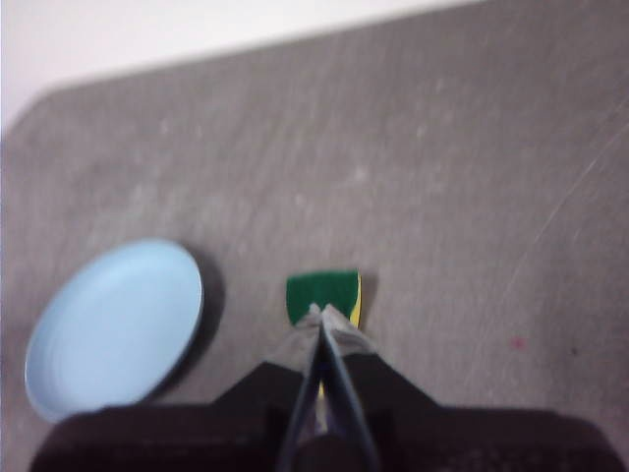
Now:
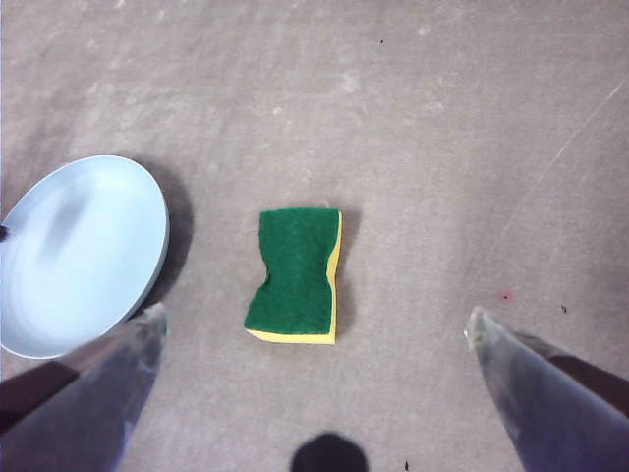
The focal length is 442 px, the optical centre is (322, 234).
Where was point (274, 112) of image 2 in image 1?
[297, 201]
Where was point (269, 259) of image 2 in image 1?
[295, 318]
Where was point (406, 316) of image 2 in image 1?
[427, 367]
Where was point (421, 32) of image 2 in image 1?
[419, 132]
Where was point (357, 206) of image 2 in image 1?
[374, 272]
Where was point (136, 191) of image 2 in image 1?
[173, 271]
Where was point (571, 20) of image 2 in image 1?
[545, 115]
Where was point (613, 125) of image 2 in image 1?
[594, 192]
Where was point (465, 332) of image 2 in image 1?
[484, 379]
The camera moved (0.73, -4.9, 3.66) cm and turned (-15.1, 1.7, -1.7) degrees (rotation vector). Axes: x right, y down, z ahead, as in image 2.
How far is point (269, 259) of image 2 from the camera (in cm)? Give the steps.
Same point in image 1: (295, 318)
Lens distortion: small
With the camera's turn undone = (295, 318) rotated by (15.1, -1.7, 1.7) degrees = (281, 200)
Parallax in y = 200 - 259 = -59 px
Pixels from centre = 200 - 234 = -34 px
Depth = (focal length · move down - pixels from centre · move ahead) / parallax = (442 · (-4.9) - (-34) · 3.66) / (-59) = (-2165.8 - (-124.44)) / (-59) = -2041.36 / (-59) = 34.6 cm
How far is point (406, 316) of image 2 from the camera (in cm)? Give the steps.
Same point in image 1: (427, 367)
Lens distortion: small
With the camera's turn undone = (427, 367) rotated by (15.1, -1.7, 1.7) degrees = (407, 249)
Parallax in y = 249 - 316 = -67 px
Pixels from centre = 249 - 234 = 15 px
Depth = (focal length · move down - pixels from centre · move ahead) / parallax = (442 · (-4.9) - 15 · 3.66) / (-67) = (-2165.8 - 54.9) / (-67) = -2220.7 / (-67) = 33.1 cm
